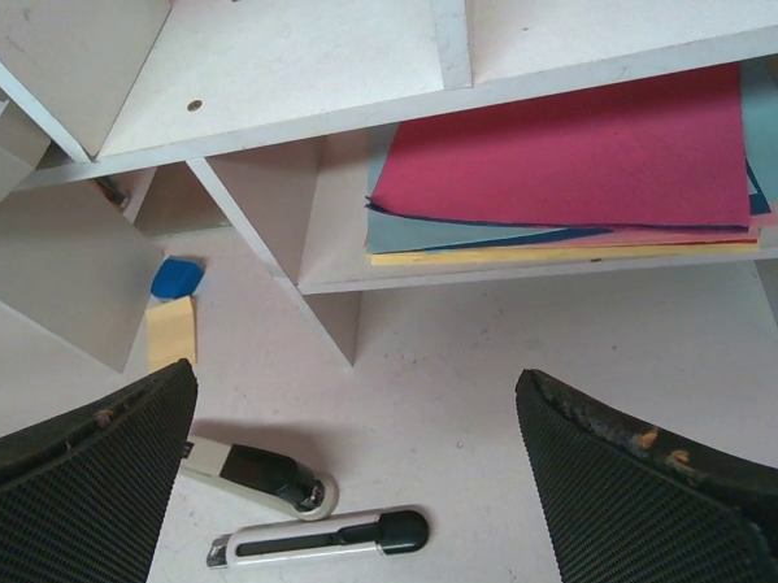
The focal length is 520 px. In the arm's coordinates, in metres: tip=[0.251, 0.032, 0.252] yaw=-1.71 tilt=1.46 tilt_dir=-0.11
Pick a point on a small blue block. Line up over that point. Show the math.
Small blue block: at (175, 279)
Going straight down, the gripper lands at: (465, 532)
Error right in the image ≈ -0.270 m
Error up in the image ≈ 0.254 m
Image right, in the arm's axes = (cos(yaw), sin(yaw)) = (cos(-1.71), sin(-1.71)) = (-0.139, -0.990)
Image up, in the arm's axes = (-sin(yaw), cos(yaw)) = (0.990, -0.139)
Move = error right * image right + error up * image up = -0.270 * (-0.139, -0.990) + 0.254 * (0.990, -0.139) = (0.289, 0.232) m
Goal = tip + move = (0.251, 0.032) + (0.289, 0.232) = (0.540, 0.264) m
Length of the move = sqrt(0.289^2 + 0.232^2) = 0.371 m
Lined up before the move (within 0.02 m)? 0.371 >= 0.02, so no
